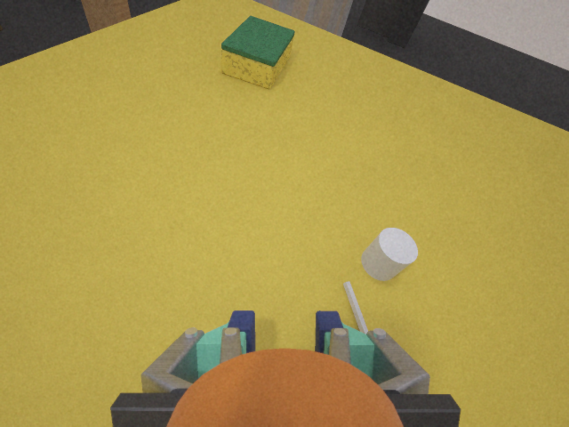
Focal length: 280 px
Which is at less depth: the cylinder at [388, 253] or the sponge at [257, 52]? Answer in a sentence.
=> Comparing the cylinder at [388, 253] and the sponge at [257, 52], the smaller distance from the camera belongs to the cylinder.
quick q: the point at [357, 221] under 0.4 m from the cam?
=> Yes.
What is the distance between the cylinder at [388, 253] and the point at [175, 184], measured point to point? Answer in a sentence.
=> Taking depth into account, the cylinder at [388, 253] and the point at [175, 184] are 0.158 m apart.
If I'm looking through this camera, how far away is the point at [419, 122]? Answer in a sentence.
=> In camera coordinates, the point at [419, 122] has a depth of 0.332 m.
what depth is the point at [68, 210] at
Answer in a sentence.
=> The distance from the camera to the point at [68, 210] is 0.181 m.
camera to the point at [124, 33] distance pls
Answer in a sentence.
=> From the viewpoint of this photo, the point at [124, 33] is 0.316 m away.
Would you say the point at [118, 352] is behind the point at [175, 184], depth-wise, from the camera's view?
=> No.
